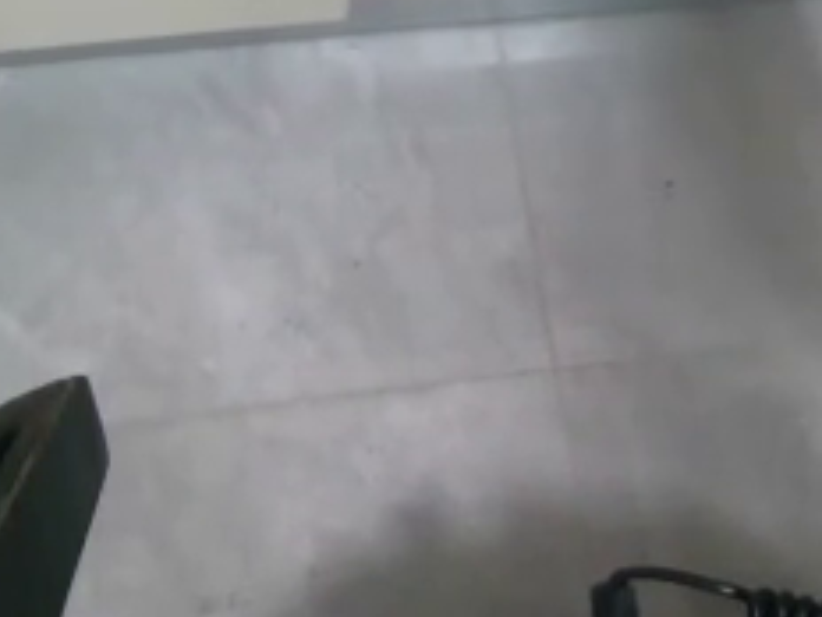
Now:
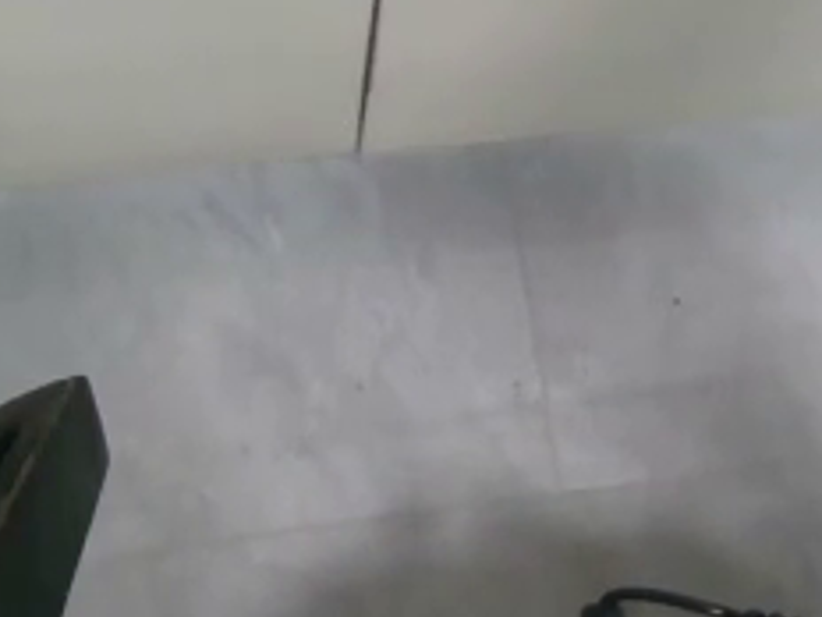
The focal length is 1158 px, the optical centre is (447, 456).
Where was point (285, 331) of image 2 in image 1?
[282, 210]
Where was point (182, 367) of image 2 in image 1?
[181, 244]
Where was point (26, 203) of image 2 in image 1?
[27, 85]
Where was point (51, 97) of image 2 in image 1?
out of view
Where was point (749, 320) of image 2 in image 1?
[741, 201]
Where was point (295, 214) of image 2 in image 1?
[292, 96]
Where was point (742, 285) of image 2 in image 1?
[734, 167]
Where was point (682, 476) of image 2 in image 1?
[675, 353]
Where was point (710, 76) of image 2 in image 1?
out of view
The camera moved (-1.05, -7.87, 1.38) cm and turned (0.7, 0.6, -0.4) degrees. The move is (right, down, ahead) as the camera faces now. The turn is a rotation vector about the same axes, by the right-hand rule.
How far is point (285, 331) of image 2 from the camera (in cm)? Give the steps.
Match in image 1: (282, 210)
Lens distortion: small
Without the rotation = (282, 210) rotated by (-0.7, -0.6, 0.4) degrees = (272, 223)
Parallax in y = 223 - 331 = -108 px
Pixels from centre = 223 - 456 = -233 px
Depth = (focal length · move down - pixels from centre · move ahead) / parallax = (1158 · (-7.87) - (-233) · 1.38) / (-108) = (-9113.46 - (-321.54)) / (-108) = -8791.92 / (-108) = 81.4 cm
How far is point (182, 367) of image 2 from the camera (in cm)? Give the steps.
Match in image 1: (181, 244)
Lens distortion: small
Without the rotation = (181, 244) rotated by (-0.7, -0.6, 0.4) degrees = (170, 256)
Parallax in y = 256 - 367 = -111 px
Pixels from centre = 256 - 456 = -200 px
Depth = (focal length · move down - pixels from centre · move ahead) / parallax = (1158 · (-7.87) - (-200) · 1.38) / (-111) = (-9113.46 - (-276)) / (-111) = -8837.46 / (-111) = 79.6 cm
